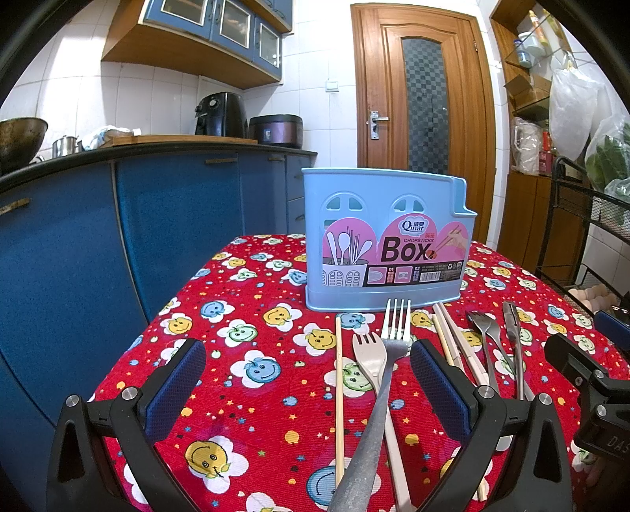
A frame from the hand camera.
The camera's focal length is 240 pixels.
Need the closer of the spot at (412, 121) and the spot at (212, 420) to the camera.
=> The spot at (212, 420)
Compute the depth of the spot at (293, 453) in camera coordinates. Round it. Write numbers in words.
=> Four inches
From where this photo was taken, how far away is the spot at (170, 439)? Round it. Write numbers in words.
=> Four inches
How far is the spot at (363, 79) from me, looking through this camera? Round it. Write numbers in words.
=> Forty-four inches
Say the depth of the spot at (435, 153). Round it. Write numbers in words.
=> Forty-six inches
